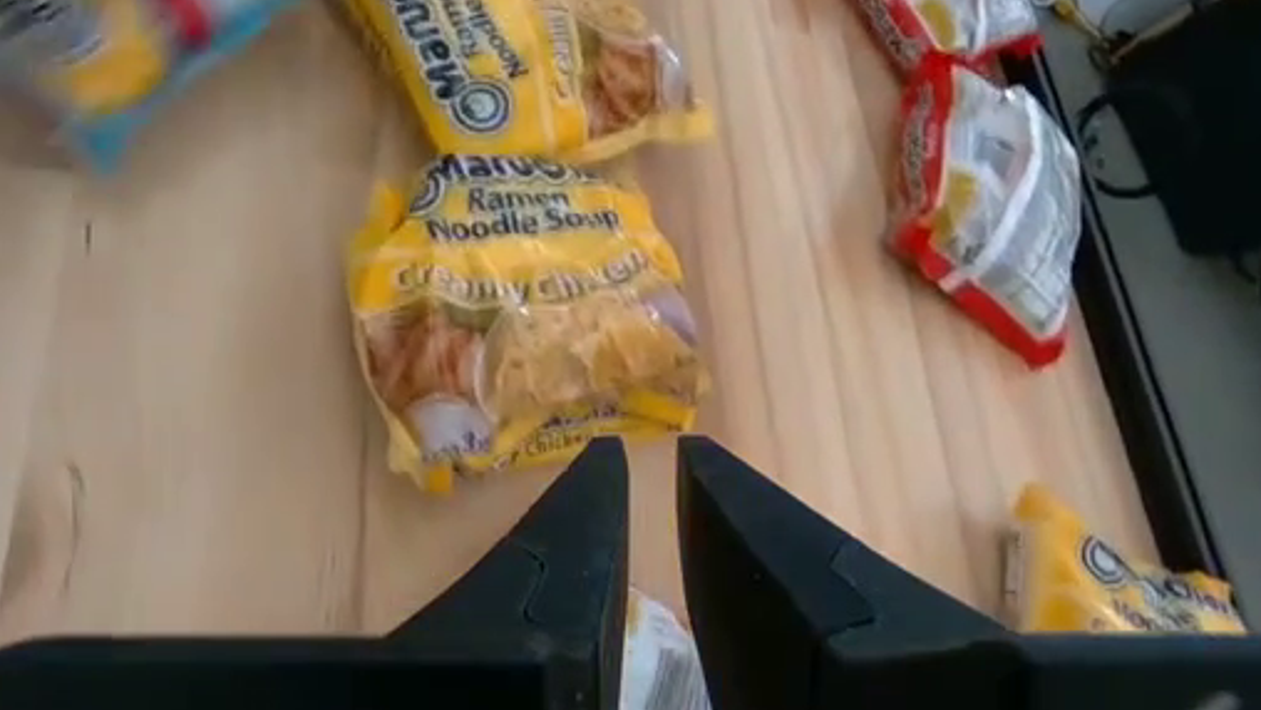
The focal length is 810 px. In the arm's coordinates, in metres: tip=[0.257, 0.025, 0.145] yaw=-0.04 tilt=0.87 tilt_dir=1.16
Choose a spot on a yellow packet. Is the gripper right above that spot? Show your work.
Yellow packet: pixel (534, 65)
Where the gripper would land: (406, 596)
Offset right in the image ≈ 0.022 m
Offset up in the image ≈ 0.182 m
Image right, in the arm's axes = (cos(yaw), sin(yaw)) = (cos(-0.04), sin(-0.04)) = (0.999, -0.040)
Image up, in the arm's axes = (-sin(yaw), cos(yaw)) = (0.040, 0.999)
Move = offset right × image right + offset up × image up = 0.022 × (0.999, -0.040) + 0.182 × (0.040, 0.999) = (0.029, 0.181) m
Target = tip + move = (0.257, 0.025) + (0.029, 0.181) = (0.286, 0.206) m
Length of the move = √(0.029² + 0.181²) = 0.183 m
Lined up (within 0.02 m)? 0.183 ≥ 0.02, so no
